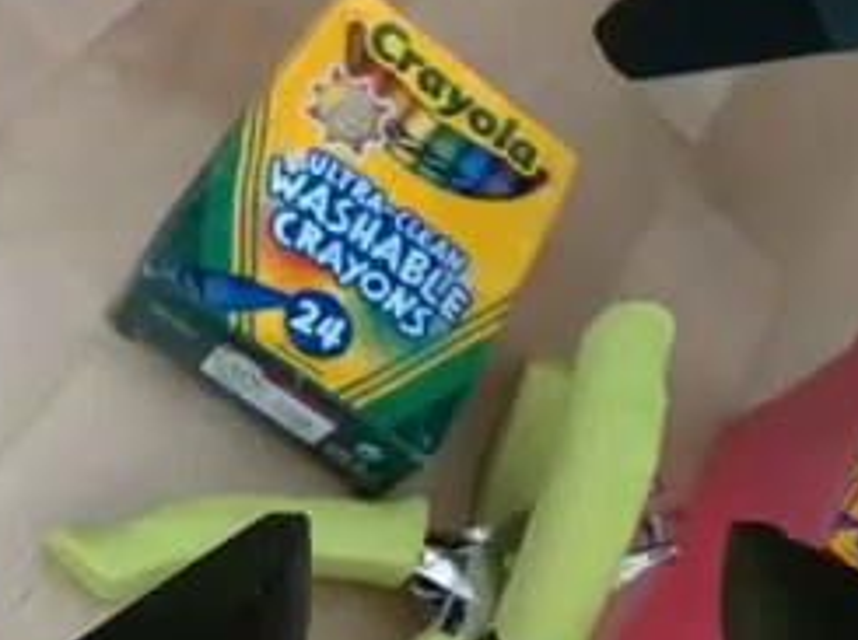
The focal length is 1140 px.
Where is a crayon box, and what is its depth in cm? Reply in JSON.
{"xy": [341, 236], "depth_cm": 25.1}
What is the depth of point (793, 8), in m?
0.20
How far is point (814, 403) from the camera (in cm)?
27.6
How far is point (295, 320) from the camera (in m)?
0.24
